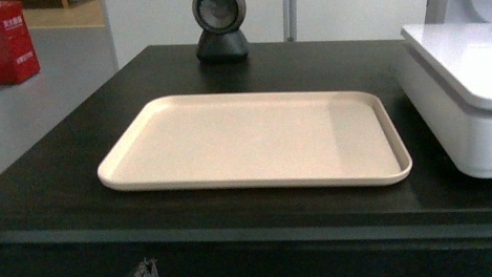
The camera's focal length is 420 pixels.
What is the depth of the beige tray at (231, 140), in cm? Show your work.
Actual span: about 30.3 cm
Endpoints: (117, 143), (399, 137)
Apparent span = sqrt((399 - 117)^2 + (143 - 137)^2) = 282 px
Depth = focal length * actual span / apparent span = 420 * 30.3 / 282 = 45.1 cm
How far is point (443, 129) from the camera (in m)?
0.41
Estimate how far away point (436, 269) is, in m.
0.38
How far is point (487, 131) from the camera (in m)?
0.35
